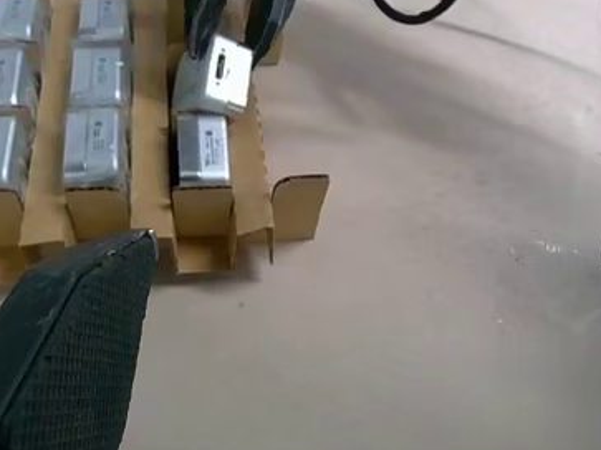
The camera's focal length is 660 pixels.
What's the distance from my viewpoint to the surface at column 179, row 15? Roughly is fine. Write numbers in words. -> Three hundred fifty-three millimetres.
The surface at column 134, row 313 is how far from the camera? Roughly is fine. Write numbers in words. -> Ninety-five millimetres.
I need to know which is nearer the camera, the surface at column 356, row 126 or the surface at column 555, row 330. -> The surface at column 555, row 330.
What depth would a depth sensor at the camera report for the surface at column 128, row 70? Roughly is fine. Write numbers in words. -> Three hundred twelve millimetres.
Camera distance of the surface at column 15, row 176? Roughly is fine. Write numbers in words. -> Two hundred sixty-two millimetres.
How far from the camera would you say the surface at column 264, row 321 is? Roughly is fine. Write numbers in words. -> Three hundred six millimetres.
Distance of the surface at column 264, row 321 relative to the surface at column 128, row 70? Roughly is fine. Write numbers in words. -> One hundred thirty-six millimetres.
